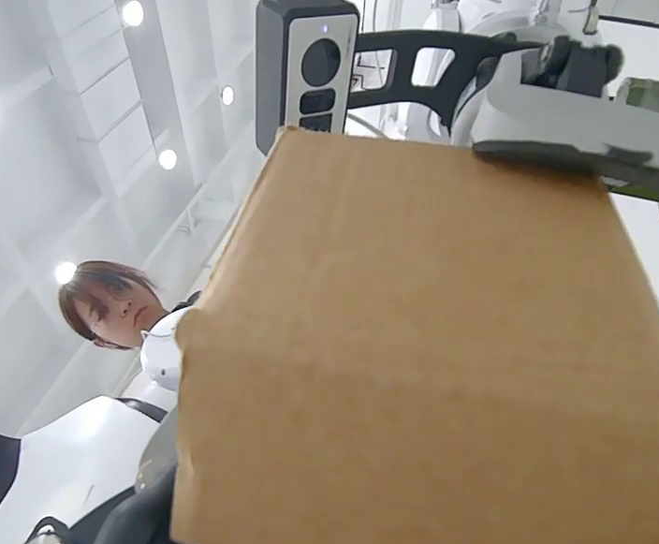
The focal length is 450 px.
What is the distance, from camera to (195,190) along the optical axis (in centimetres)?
537.0

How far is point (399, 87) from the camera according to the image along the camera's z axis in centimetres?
24.0

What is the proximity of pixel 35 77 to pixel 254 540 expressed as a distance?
14.853 ft

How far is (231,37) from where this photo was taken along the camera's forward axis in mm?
5269

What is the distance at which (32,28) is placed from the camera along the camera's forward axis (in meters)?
3.46

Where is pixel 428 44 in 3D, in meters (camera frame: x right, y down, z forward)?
(0.046, -0.109, 0.230)

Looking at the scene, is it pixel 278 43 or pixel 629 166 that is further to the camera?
pixel 278 43

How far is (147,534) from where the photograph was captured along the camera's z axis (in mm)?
63

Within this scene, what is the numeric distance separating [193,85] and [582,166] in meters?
5.42

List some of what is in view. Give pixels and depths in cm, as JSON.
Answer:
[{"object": "carton", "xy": [429, 376], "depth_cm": 6.4}]

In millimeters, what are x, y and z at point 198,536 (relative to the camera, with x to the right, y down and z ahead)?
(-20, 41, 63)

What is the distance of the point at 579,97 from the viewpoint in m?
0.12

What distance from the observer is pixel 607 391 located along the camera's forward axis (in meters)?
0.06

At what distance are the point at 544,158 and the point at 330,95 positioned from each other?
118mm

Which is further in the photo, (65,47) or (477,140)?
(65,47)

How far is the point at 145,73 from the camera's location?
4.41 meters

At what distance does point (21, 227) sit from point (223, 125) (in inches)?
105.91
